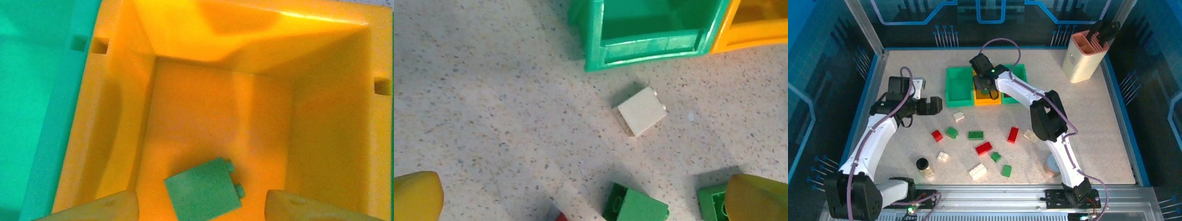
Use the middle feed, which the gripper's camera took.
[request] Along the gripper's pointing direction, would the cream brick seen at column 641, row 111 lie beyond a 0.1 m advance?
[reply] Yes.
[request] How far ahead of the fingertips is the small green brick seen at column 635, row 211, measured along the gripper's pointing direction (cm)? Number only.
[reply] 8.8
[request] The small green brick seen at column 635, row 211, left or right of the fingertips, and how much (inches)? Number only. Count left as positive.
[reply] -1.7
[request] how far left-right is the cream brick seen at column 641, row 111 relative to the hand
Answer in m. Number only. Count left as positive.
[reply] -0.052
